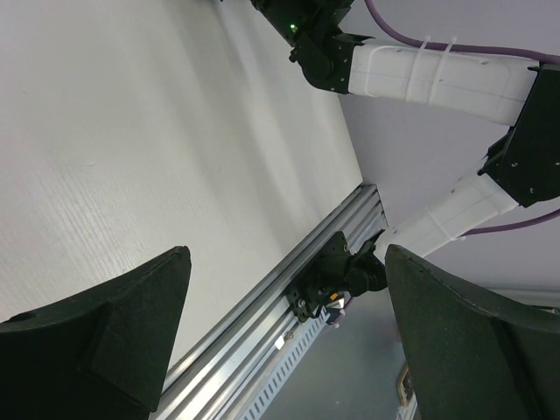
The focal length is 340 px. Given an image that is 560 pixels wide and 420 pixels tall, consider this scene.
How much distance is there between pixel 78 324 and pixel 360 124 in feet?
2.557

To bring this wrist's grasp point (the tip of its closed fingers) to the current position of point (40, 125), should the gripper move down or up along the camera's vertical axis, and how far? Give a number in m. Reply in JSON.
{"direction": "up", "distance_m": 0.096}

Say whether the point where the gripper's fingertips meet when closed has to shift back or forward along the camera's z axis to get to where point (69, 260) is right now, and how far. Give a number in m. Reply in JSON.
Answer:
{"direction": "forward", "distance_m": 0.166}

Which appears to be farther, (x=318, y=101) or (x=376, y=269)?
(x=318, y=101)

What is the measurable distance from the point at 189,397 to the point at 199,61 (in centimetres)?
42.1

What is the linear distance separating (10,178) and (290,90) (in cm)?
43.9

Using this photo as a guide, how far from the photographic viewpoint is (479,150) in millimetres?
682

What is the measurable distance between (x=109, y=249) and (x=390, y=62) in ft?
1.162

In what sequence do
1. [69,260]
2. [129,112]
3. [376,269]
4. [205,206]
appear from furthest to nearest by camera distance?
1. [376,269]
2. [205,206]
3. [129,112]
4. [69,260]

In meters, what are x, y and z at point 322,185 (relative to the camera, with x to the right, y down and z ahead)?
(0.073, -0.049, 0.656)

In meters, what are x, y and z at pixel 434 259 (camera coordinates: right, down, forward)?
(0.380, 0.124, 0.862)

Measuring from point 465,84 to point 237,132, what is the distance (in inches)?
11.58

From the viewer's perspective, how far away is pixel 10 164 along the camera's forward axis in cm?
28.7

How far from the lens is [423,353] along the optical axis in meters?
0.106

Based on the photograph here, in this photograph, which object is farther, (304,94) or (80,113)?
(304,94)

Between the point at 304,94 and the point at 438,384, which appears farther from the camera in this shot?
the point at 304,94

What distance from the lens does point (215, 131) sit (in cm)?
46.3

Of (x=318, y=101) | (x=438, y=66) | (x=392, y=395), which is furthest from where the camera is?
(x=392, y=395)

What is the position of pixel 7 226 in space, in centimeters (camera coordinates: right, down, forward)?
(-23.1, 1.3, 28.2)

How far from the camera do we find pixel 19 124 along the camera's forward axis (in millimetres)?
294

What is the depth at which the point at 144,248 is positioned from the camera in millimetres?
373

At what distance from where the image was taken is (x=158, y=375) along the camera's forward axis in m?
0.114

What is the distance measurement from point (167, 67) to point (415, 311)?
0.410 meters

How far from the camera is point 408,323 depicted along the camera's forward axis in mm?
119

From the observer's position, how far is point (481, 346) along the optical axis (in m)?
0.073

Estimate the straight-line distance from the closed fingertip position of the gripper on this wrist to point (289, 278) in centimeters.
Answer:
41.8

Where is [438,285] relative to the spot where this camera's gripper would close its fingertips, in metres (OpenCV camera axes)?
(0.042, 0.002, -0.054)
